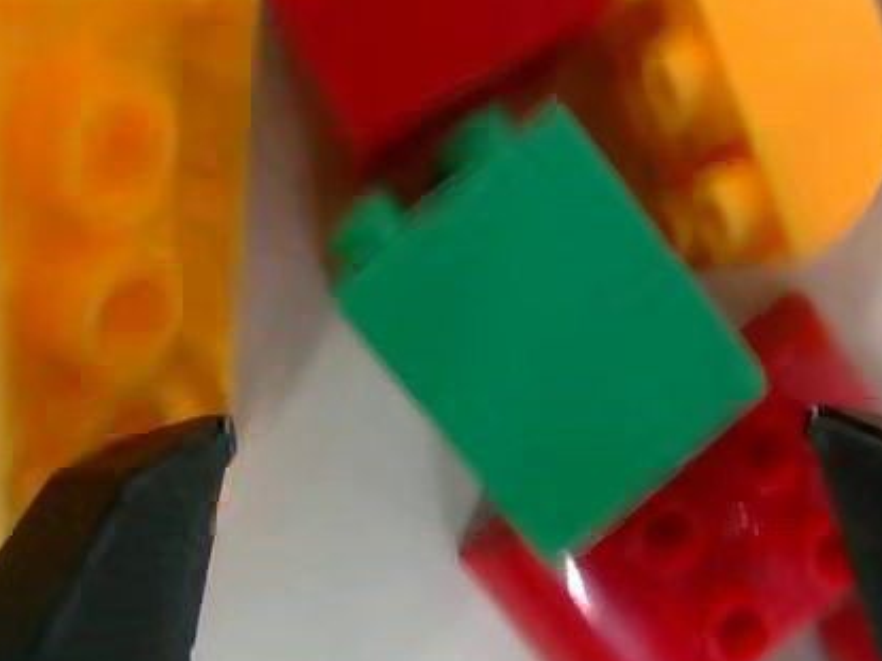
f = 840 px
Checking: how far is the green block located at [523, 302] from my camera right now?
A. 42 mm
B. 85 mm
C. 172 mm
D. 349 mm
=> B
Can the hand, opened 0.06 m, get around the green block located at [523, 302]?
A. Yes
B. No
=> A
